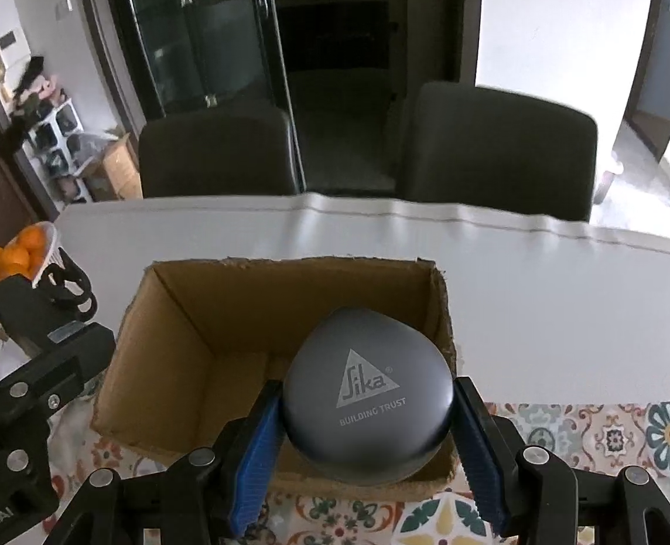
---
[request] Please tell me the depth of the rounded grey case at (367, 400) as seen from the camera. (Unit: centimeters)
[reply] 9.6
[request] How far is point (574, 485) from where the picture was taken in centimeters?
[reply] 5.4
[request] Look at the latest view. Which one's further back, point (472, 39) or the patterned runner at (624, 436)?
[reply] point (472, 39)
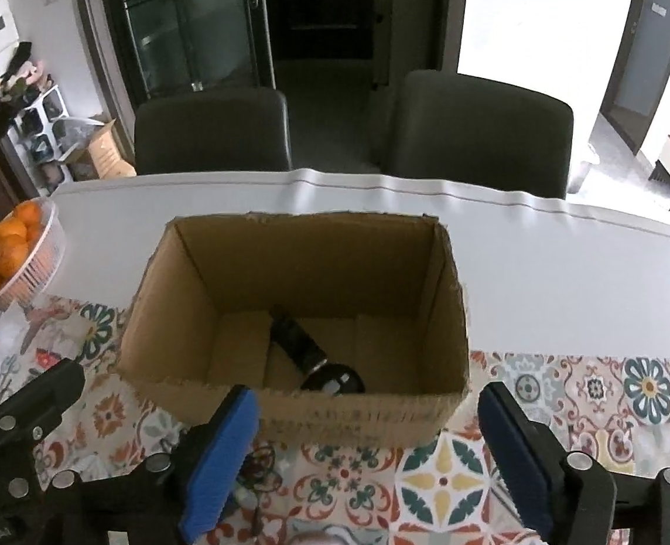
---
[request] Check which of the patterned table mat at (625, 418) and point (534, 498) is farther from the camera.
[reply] patterned table mat at (625, 418)
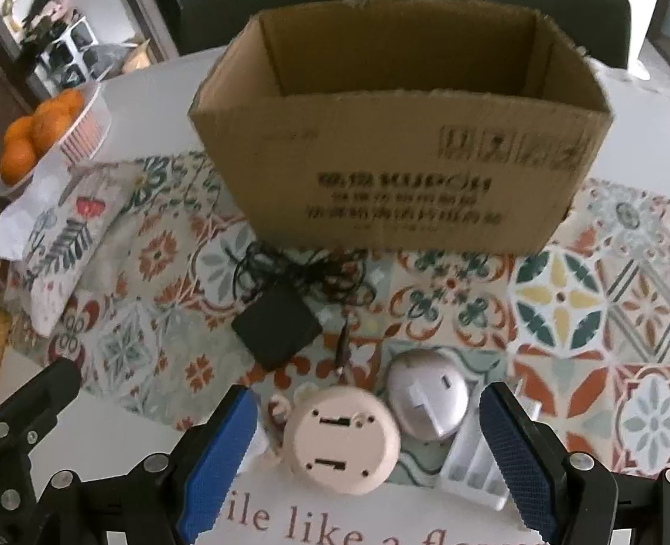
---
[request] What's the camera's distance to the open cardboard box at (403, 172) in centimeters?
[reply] 19.6
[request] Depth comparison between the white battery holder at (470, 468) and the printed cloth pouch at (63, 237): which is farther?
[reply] printed cloth pouch
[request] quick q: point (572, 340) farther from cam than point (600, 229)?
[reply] Nope
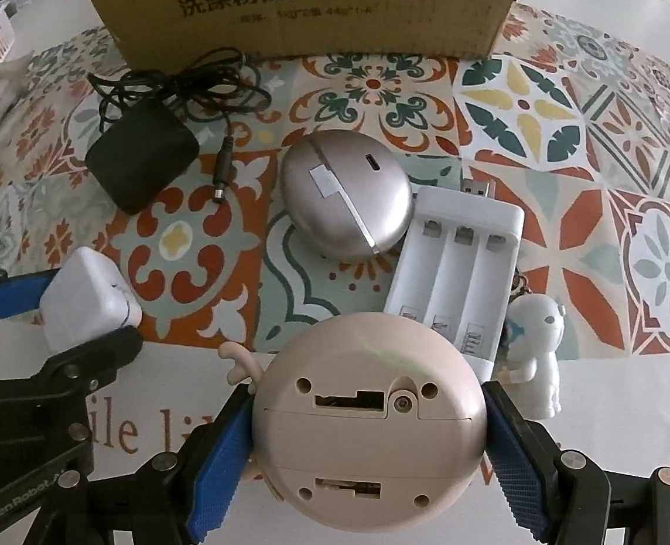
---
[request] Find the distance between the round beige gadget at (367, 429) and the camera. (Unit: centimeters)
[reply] 8.8
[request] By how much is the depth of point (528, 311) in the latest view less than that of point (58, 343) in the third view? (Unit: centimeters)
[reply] 18.9
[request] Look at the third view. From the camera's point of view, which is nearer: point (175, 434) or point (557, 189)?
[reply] point (557, 189)
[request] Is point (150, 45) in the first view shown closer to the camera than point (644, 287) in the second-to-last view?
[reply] Nope
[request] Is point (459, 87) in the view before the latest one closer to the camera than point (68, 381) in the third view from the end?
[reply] Nope
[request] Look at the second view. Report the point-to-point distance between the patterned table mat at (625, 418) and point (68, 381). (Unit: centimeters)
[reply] 48.2
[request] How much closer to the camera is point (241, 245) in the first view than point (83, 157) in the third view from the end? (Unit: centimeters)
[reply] 90.4
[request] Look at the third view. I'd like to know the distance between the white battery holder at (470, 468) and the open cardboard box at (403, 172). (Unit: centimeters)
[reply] 18.6
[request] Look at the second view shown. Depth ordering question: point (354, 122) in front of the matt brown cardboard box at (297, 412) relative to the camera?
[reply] Nope
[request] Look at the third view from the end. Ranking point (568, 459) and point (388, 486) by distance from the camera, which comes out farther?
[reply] point (388, 486)
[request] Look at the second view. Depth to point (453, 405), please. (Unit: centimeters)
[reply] 18.8
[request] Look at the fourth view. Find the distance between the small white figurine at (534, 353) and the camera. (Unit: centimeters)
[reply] 11.9
